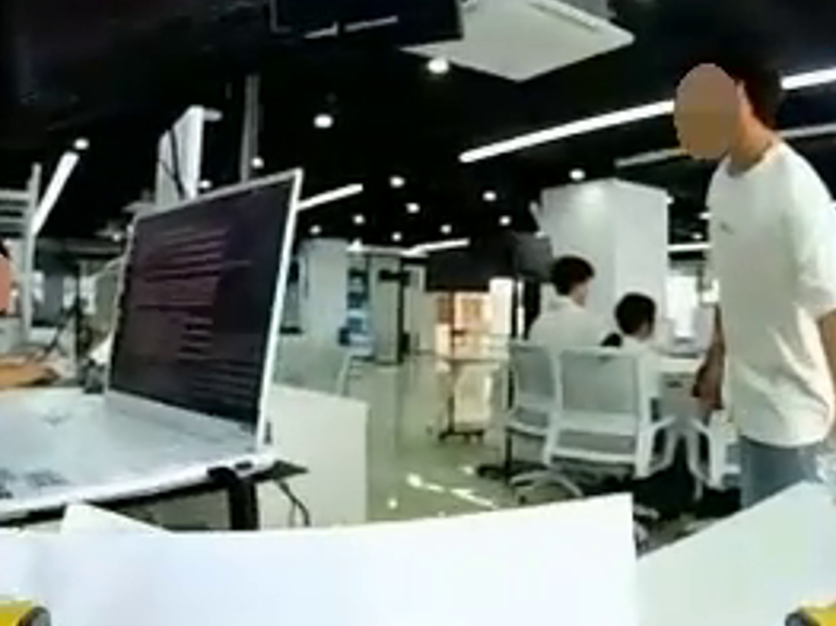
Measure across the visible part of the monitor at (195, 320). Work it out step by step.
Real size ≈ 22.1 cm
Opposite edges: (181, 408), (217, 192)
Size in the image = sqrt((217 - 181)^2 + (408 - 192)^2) = 219 px
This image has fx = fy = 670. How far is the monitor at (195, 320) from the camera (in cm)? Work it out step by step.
Distance = focal length * real size / size in the image = 670 * 22.1 / 219 = 67.6 cm
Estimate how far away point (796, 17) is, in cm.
318.7
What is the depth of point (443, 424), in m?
5.230
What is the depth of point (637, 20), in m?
3.518
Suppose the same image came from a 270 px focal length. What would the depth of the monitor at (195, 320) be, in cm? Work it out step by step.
Distance = focal length * real size / size in the image = 270 * 22.1 / 219 = 27.2 cm
